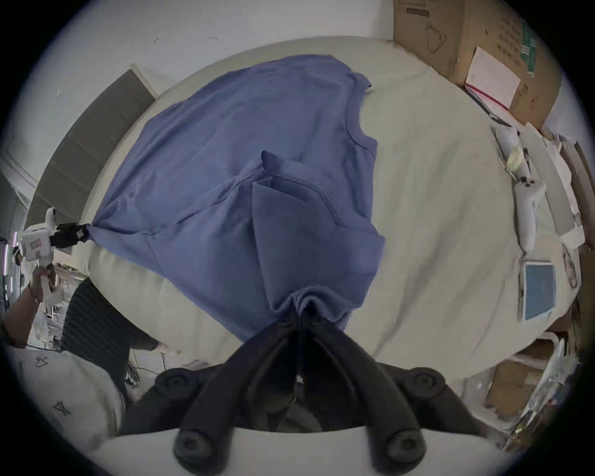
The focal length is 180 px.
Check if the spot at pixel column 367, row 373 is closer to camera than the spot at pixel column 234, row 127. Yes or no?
Yes
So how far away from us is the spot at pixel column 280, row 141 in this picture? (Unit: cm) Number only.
18.4
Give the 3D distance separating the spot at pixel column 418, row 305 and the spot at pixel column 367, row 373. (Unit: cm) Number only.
9.3
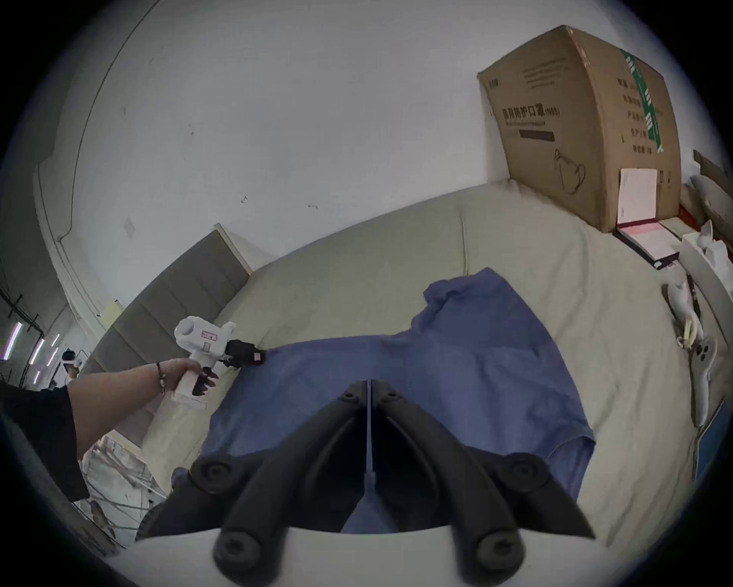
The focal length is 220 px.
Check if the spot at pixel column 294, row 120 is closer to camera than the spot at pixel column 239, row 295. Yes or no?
Yes
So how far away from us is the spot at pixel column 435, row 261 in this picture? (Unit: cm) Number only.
48.1
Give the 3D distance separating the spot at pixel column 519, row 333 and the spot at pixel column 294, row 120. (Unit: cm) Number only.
107.5
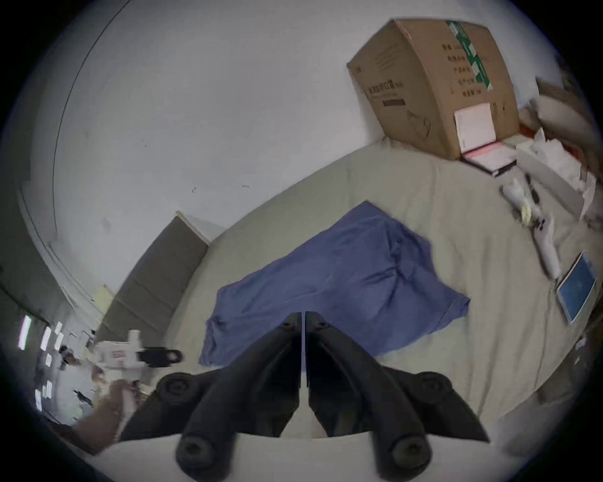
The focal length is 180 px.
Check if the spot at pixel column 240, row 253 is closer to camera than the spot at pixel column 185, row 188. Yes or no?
Yes
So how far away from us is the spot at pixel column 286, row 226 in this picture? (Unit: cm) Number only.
70.1
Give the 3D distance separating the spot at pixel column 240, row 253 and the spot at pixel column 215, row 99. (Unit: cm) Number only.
90.9
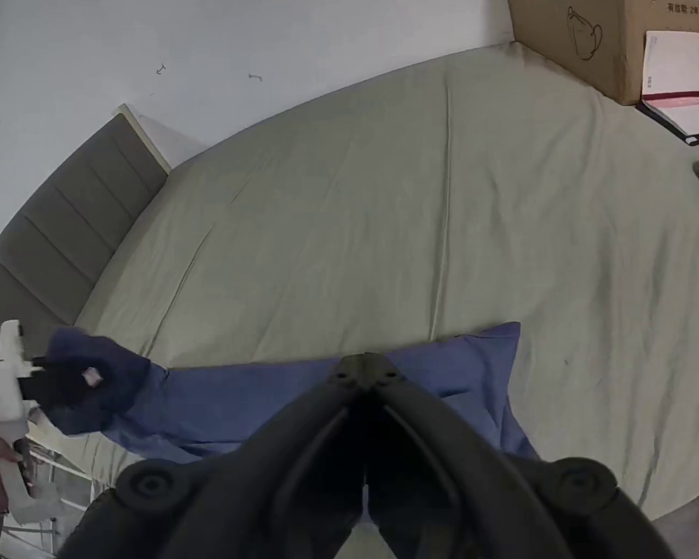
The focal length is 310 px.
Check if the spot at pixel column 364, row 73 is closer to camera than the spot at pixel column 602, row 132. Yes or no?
No
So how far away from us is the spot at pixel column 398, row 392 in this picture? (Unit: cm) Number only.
8.2
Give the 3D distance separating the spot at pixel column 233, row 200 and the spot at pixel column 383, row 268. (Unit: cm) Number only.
46.8
